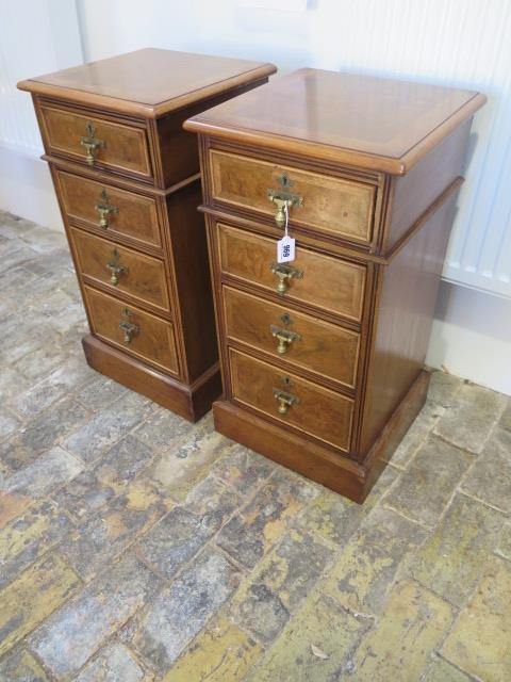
Tell me the distance between the camera and the cabinet top surface at (342, 117). Measure in meters. Answer in JSON. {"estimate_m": 1.47}
Give me the width of the yellow brick at (216, 655), please. Measure in meters. Answer in JSON. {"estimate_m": 0.10}
How far away from the viewer does the yellow brick at (216, 655) sit (meters)? Answer in JSON. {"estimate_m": 1.52}
How long is it, the cabinet top surface at (342, 117) (meters)? Answer in JSON. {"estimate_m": 0.48}
Tell me the actual length of the burr walnut drawer front at (301, 194). Measure in meters. Answer in JSON. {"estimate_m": 0.28}
